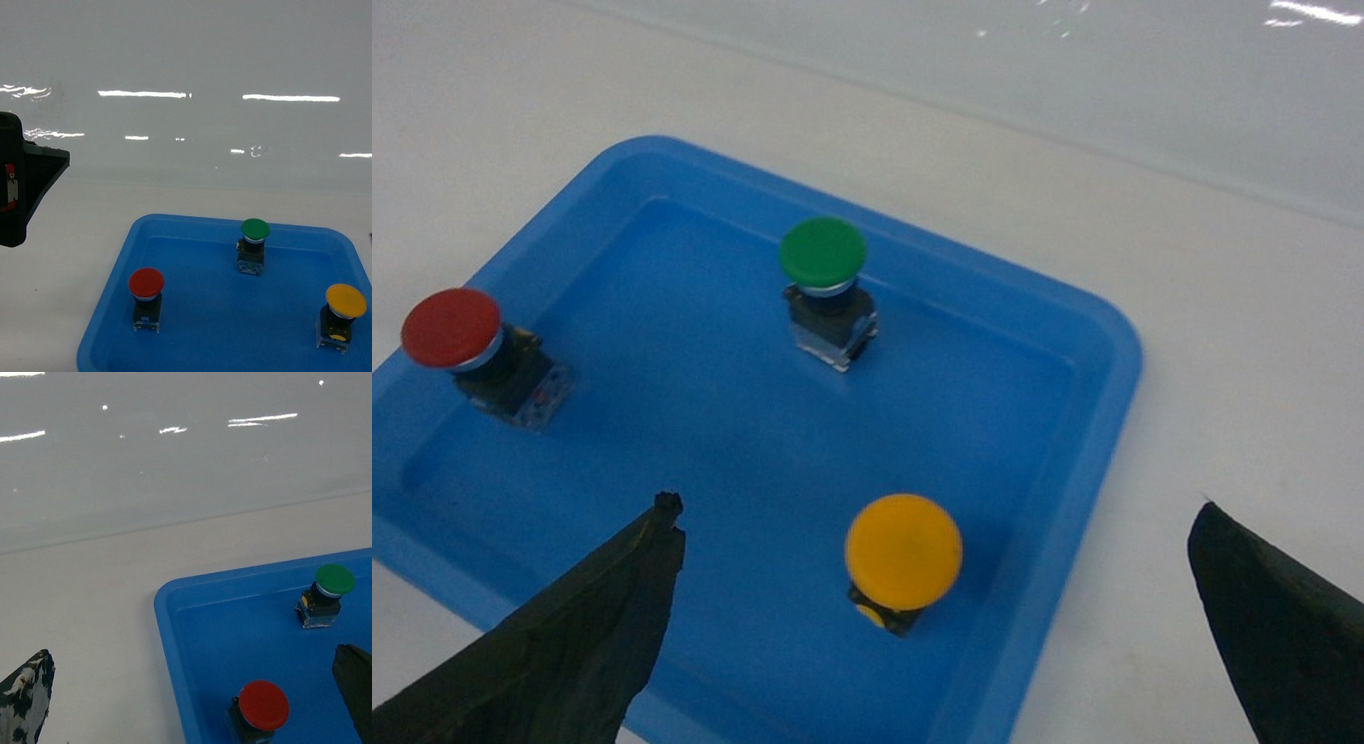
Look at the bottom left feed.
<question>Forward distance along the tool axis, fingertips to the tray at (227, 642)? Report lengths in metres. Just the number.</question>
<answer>0.221</answer>
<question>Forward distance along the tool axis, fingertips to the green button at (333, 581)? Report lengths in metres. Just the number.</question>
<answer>0.223</answer>
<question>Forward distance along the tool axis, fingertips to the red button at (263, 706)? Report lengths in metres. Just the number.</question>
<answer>0.103</answer>
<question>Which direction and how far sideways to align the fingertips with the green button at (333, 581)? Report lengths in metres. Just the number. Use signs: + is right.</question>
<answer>+0.161</answer>
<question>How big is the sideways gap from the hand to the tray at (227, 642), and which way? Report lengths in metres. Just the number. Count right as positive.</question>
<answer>+0.060</answer>
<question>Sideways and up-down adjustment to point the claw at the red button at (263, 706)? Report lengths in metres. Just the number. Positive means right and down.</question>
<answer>[+0.065, +0.145]</answer>
